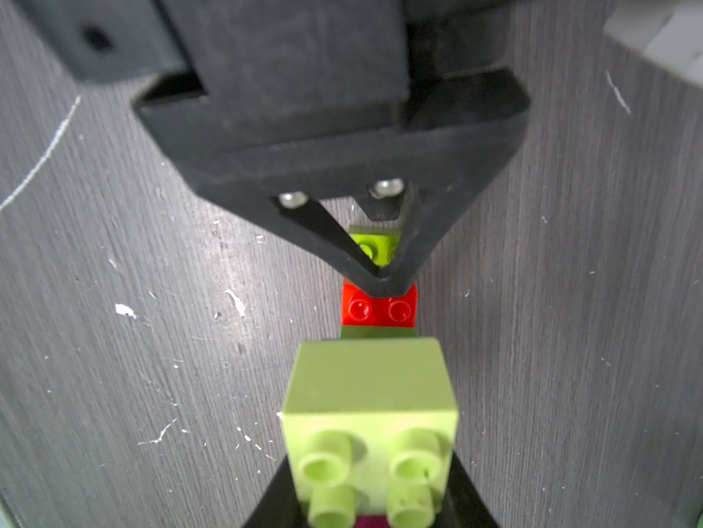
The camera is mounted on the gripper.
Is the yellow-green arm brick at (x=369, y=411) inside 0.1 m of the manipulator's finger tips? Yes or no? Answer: yes
